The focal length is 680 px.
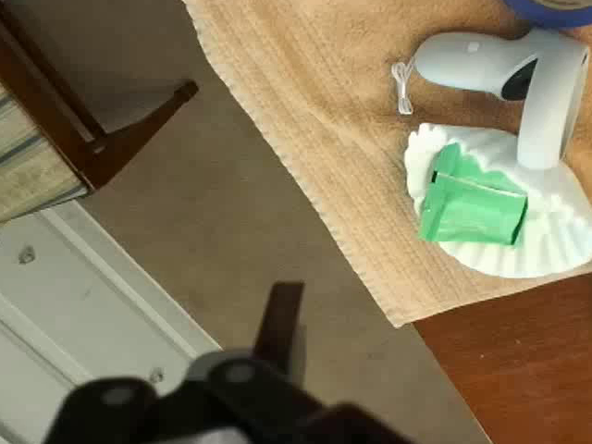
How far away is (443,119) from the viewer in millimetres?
547

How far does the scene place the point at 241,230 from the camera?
1719 millimetres

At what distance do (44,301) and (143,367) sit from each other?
0.297 metres

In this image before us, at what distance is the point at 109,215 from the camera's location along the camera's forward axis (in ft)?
6.014

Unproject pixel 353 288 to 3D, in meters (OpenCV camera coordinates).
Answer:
(0.148, 0.168, 1.710)

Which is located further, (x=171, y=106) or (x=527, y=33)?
(x=171, y=106)

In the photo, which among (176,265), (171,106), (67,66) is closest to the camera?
(171,106)

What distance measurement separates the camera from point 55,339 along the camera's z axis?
5.349ft

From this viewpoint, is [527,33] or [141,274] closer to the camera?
[527,33]

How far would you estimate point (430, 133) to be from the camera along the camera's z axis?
1.742 feet

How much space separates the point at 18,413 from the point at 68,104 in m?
0.686

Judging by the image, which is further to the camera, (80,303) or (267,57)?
(80,303)

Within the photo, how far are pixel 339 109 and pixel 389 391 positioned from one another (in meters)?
1.449

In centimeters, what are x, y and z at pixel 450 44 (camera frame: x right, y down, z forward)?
(11.5, -13.1, 49.6)

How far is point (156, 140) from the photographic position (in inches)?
64.72

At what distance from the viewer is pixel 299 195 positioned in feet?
5.259

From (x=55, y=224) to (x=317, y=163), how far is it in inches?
51.78

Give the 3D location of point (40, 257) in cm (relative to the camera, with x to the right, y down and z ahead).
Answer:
(-61.2, 8.7, 169.8)

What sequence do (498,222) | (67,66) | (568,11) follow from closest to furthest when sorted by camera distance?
1. (568,11)
2. (498,222)
3. (67,66)

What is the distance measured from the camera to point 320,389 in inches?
77.08

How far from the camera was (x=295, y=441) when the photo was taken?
91 mm

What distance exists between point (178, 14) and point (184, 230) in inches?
22.28

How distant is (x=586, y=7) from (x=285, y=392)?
1.426ft
